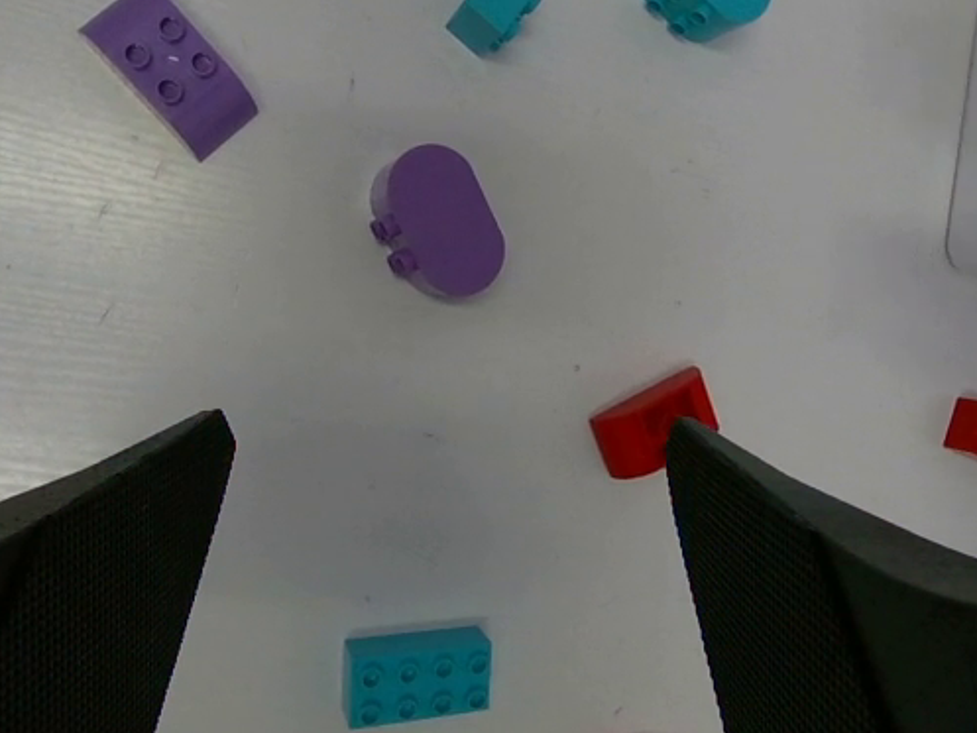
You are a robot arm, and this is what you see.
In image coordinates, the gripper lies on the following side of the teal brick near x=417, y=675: right.
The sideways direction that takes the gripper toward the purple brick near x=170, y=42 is left.
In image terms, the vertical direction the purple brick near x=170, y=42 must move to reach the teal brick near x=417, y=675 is down.
